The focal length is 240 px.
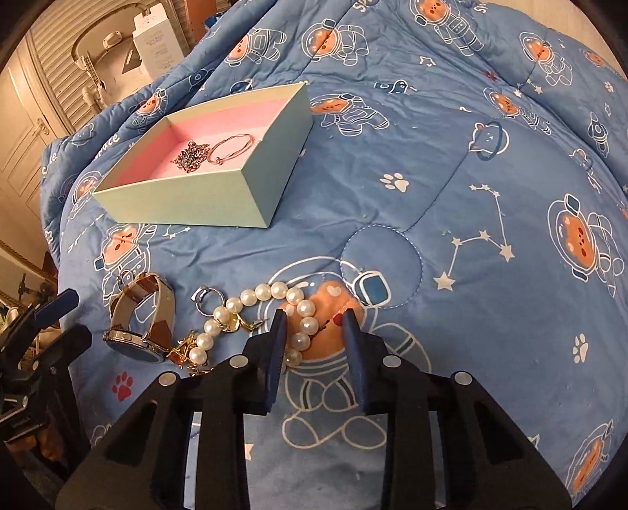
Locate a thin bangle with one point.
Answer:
[232,151]

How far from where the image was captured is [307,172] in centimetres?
18.6

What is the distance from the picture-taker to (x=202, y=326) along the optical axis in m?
0.130

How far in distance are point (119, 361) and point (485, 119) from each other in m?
0.407

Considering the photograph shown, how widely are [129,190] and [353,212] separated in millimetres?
177

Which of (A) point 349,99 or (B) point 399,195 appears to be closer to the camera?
(B) point 399,195

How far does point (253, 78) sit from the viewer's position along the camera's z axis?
330mm

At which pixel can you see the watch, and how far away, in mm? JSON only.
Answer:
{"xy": [137, 314], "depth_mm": 137}

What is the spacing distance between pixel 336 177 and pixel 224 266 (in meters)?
0.104

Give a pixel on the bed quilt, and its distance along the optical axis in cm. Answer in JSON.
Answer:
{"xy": [491, 164], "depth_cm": 15.9}

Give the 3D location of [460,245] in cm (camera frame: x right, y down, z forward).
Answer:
(9.4, -0.5, 13.5)

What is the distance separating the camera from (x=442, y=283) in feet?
0.409

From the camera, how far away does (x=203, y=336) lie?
0.118 metres

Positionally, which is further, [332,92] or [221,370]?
[332,92]

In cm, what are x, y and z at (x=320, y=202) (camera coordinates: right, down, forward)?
(0.5, -3.6, 16.6)

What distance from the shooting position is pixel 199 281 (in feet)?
0.477

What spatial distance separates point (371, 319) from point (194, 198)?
132 mm

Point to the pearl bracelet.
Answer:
(271, 292)

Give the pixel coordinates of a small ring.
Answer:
(208, 300)

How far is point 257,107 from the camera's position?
0.736 feet

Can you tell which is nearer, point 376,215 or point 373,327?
point 373,327

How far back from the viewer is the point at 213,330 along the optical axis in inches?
4.80
